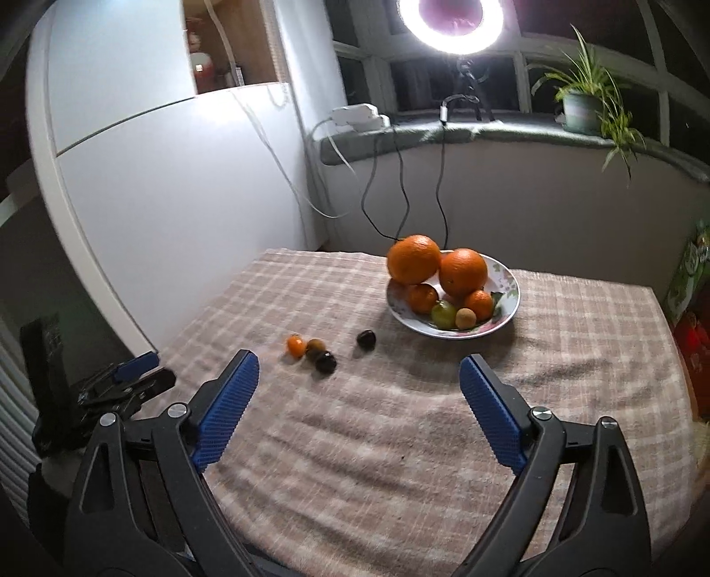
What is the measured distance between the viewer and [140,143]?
320 mm

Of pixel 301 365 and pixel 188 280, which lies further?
pixel 188 280

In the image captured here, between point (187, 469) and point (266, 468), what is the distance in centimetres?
22.4

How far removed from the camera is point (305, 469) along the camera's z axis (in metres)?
0.212

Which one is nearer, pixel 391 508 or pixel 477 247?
pixel 391 508

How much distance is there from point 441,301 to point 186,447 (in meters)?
0.307

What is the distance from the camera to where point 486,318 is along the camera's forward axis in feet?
0.990

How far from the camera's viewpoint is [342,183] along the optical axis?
74.6 cm

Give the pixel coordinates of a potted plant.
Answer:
[581,107]

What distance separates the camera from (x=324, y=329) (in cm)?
37.4

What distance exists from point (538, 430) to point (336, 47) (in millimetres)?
1187

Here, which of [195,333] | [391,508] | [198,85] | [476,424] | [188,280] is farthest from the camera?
[198,85]

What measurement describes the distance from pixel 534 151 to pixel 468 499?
65.1 cm

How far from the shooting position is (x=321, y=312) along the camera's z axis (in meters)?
0.407

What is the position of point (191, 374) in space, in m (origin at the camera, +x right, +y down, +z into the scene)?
(-0.244, 0.140, 0.335)

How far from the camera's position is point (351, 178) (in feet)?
2.369

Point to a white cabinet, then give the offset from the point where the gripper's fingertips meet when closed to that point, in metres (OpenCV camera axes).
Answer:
(155,200), offset (-0.361, -0.179, 0.249)

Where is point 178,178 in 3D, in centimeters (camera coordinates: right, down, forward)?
(-33.8, -19.3, 41.2)

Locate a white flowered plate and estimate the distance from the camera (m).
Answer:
(508, 284), 0.328 m

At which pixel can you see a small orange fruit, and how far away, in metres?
(295, 345), 0.337 metres

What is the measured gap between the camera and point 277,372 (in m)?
0.321
